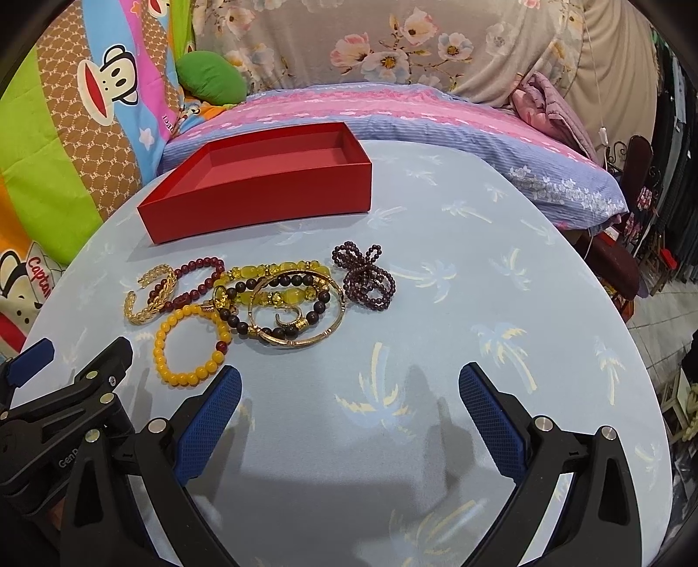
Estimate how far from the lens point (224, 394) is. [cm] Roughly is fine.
In camera coordinates, point (224, 394) has a depth of 9 cm.
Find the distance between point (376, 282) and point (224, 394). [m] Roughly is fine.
The actual distance between point (376, 282) and point (224, 394) is close to 0.12 m.
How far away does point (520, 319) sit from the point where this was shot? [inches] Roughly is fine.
In this image, the depth of point (520, 319) is roughly 6 in.
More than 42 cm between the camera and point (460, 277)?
Nope
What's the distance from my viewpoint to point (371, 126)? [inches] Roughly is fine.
In this image, the depth of point (371, 126) is roughly 18 in.
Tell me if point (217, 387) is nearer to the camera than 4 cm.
Nope
